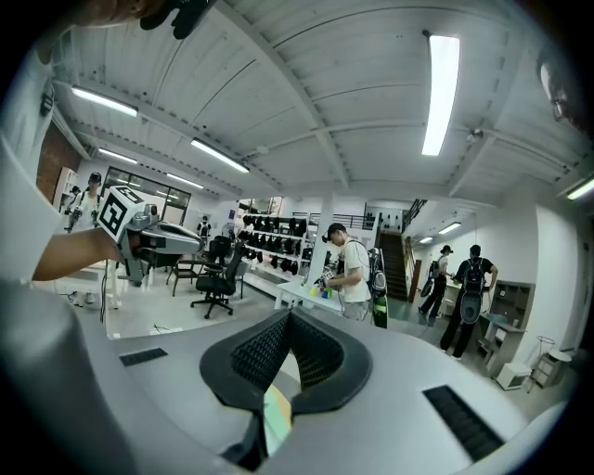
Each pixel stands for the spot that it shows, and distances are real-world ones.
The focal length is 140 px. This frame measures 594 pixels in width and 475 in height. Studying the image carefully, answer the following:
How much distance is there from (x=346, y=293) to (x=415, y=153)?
214.9 cm

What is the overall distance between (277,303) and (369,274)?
3.595 feet

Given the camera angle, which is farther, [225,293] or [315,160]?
[315,160]

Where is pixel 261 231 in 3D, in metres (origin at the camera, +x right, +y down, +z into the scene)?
(-0.790, -0.194, 3.241)

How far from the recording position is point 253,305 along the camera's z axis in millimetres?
2424

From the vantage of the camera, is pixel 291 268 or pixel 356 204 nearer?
pixel 291 268

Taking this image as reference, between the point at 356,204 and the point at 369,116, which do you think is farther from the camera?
the point at 356,204

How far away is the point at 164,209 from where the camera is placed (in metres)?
3.85

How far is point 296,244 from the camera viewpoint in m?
2.72

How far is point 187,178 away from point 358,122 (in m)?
4.69

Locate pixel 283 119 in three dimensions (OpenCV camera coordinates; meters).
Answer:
(-0.153, -1.622, 1.546)

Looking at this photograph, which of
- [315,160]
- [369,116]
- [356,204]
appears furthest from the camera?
[356,204]

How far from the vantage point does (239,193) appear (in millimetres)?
4569

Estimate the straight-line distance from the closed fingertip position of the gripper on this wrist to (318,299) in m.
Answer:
1.43

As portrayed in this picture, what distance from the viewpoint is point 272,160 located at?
8.854 feet

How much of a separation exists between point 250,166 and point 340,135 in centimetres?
209.7

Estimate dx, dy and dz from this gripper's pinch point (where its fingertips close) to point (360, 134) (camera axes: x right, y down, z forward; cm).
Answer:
(89.0, -146.4, 142.6)

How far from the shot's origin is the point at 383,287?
3.564 feet

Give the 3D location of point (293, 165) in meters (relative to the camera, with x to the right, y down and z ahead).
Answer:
(-0.025, -1.549, 2.732)

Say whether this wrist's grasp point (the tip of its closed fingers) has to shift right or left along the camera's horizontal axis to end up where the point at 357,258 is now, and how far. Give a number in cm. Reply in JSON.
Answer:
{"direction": "right", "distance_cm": 55.7}

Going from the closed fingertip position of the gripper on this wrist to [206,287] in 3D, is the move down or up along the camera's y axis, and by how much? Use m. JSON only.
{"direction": "down", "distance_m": 0.609}

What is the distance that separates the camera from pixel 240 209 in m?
5.25

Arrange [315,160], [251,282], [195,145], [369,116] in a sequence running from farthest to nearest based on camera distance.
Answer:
[251,282] → [315,160] → [195,145] → [369,116]

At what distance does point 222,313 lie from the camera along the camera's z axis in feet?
6.20

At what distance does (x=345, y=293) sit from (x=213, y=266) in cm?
204.8

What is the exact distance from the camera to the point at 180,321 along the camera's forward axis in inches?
53.33

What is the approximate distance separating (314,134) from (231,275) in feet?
7.33
